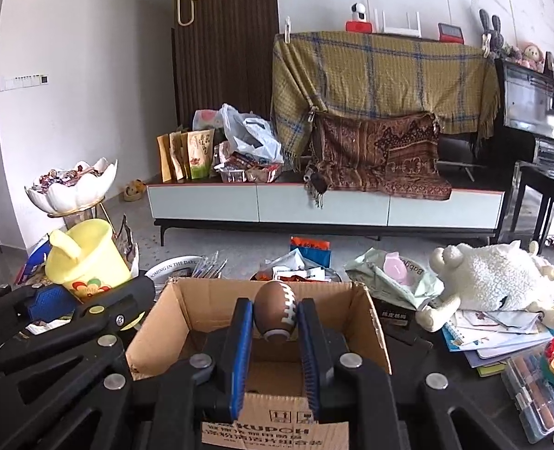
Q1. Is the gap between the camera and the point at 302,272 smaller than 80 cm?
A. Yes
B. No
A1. A

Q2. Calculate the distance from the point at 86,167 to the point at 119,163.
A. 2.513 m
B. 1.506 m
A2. A

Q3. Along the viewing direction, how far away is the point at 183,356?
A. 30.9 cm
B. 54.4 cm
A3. A

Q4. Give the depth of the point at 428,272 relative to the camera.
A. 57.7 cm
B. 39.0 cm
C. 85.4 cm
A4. B

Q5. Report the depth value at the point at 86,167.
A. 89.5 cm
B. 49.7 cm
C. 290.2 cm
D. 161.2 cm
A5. B

